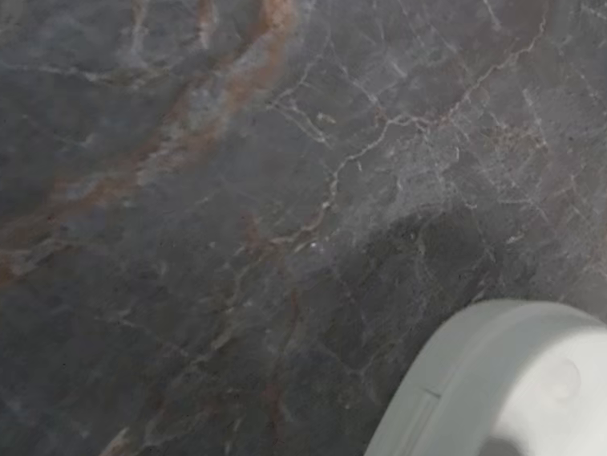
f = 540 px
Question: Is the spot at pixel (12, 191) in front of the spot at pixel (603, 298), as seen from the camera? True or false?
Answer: true

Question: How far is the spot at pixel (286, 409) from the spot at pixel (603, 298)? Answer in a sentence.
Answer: The estimated distance from the spot at pixel (603, 298) to the spot at pixel (286, 409) is 9.0 cm.

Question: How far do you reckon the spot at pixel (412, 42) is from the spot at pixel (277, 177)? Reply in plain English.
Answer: Straight-line distance, the spot at pixel (412, 42) to the spot at pixel (277, 177): 4.5 cm.

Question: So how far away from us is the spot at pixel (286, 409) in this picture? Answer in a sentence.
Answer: The distance from the camera to the spot at pixel (286, 409) is 12.2 cm.

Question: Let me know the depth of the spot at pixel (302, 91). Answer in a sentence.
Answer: The camera sees the spot at pixel (302, 91) at a depth of 12.3 cm.

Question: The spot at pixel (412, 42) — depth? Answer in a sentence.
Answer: The camera's distance to the spot at pixel (412, 42) comes out to 12.8 cm.

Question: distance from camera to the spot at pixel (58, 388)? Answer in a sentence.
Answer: The spot at pixel (58, 388) lies at roughly 11.5 cm from the camera.

